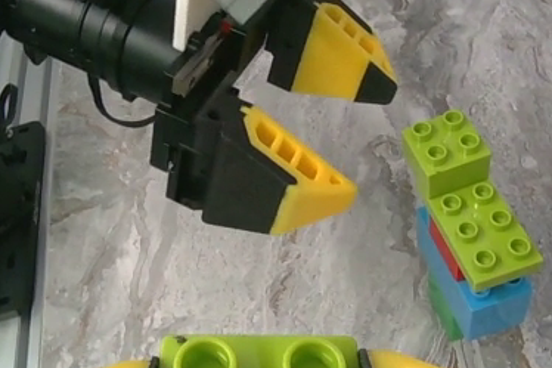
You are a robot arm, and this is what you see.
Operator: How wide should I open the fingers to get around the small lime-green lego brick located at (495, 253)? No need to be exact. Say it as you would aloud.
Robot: Thirty-two millimetres.
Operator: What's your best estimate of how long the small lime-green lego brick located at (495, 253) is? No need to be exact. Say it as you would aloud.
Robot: Forty-nine millimetres.
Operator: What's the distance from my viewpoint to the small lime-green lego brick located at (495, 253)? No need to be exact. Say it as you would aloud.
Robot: Two hundred fifty-one millimetres.
